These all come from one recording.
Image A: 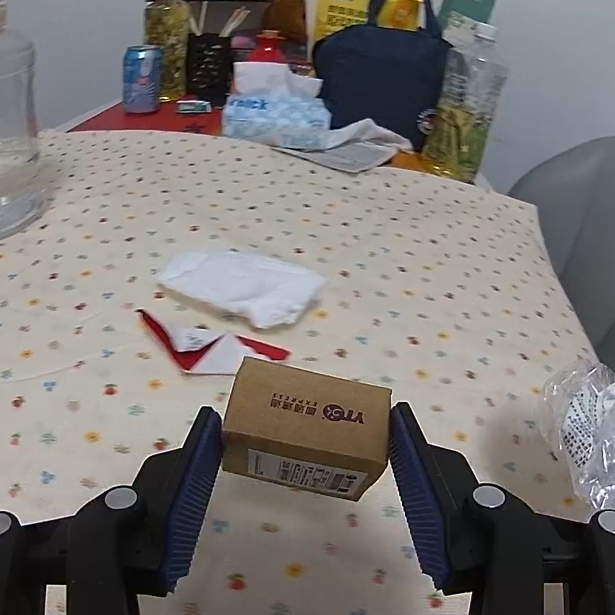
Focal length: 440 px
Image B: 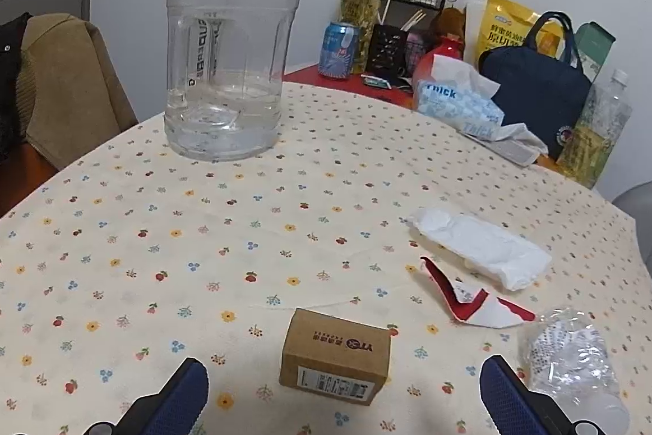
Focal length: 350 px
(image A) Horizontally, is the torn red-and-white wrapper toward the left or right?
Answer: Left.
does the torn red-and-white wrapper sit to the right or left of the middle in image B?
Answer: Right.
